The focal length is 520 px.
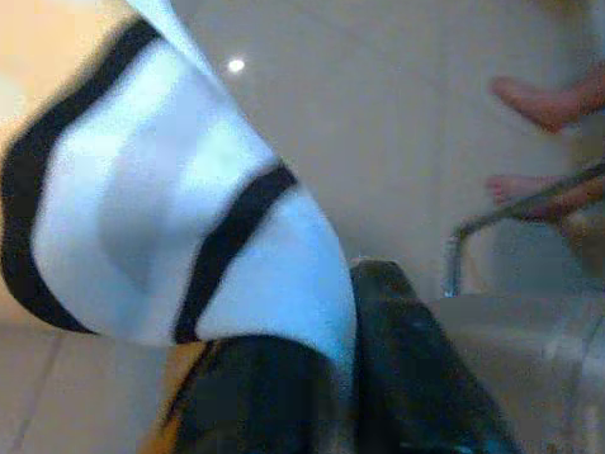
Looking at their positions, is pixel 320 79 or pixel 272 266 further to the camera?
pixel 320 79

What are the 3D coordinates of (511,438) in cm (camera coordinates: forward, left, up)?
(6.2, -2.5, -2.5)

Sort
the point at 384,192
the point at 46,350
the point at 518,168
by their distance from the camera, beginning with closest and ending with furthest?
1. the point at 46,350
2. the point at 384,192
3. the point at 518,168

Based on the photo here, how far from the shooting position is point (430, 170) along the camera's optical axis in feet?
3.186

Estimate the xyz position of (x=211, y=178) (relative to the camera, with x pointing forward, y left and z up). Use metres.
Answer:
(0.073, 0.013, 0.007)

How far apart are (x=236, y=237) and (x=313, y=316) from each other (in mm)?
15

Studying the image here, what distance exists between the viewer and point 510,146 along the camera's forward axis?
113.3 centimetres

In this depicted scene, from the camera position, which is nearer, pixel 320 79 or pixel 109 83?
pixel 109 83

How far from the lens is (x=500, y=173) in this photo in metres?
1.079

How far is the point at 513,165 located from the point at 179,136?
1143mm

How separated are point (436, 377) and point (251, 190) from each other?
0.035 m

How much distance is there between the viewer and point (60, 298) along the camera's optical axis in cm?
7.9

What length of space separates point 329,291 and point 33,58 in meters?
0.058

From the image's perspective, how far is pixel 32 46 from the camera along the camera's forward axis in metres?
0.079

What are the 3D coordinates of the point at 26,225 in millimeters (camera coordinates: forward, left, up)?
(76, 42, 0)

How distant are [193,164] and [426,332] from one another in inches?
1.56

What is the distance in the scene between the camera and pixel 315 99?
2.944ft

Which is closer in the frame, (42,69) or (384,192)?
(42,69)

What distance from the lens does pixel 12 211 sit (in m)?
0.076

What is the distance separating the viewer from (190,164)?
0.242 ft

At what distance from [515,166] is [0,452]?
1.037 meters

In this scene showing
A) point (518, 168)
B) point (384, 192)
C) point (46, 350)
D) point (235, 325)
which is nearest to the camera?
point (235, 325)

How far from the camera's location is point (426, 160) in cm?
97.5
